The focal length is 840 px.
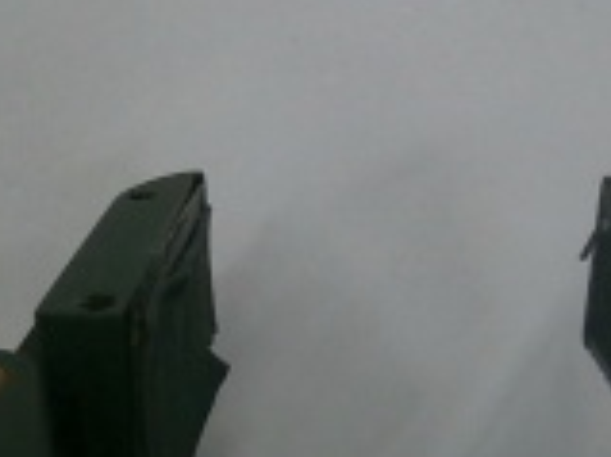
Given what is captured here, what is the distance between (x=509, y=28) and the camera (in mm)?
149

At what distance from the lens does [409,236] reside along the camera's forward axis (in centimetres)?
13.5

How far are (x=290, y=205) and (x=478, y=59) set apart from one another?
4.4 centimetres

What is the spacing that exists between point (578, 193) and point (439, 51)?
0.113 feet

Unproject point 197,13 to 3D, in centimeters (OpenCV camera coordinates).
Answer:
(-1.8, -3.6, 14.2)

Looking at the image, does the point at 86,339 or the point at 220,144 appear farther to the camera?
the point at 220,144

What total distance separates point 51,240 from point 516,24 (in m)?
0.088

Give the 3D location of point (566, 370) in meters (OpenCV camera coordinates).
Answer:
(0.042, 0.023, 0.132)

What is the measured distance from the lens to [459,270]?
13.4 centimetres

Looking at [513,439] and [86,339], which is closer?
[86,339]

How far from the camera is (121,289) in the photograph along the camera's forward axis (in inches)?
3.03

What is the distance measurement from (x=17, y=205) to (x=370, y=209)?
2.14 inches

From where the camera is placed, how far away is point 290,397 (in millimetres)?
125

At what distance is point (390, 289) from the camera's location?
132 millimetres

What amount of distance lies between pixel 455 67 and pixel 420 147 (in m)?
0.017

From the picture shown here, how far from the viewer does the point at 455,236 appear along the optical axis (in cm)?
13.6

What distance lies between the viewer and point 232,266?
13.0 centimetres

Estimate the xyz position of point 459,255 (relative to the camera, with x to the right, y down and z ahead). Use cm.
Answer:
(2.5, 0.4, 13.5)

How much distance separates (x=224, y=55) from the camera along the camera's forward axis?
0.140 meters

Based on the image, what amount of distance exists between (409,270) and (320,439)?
0.030 meters
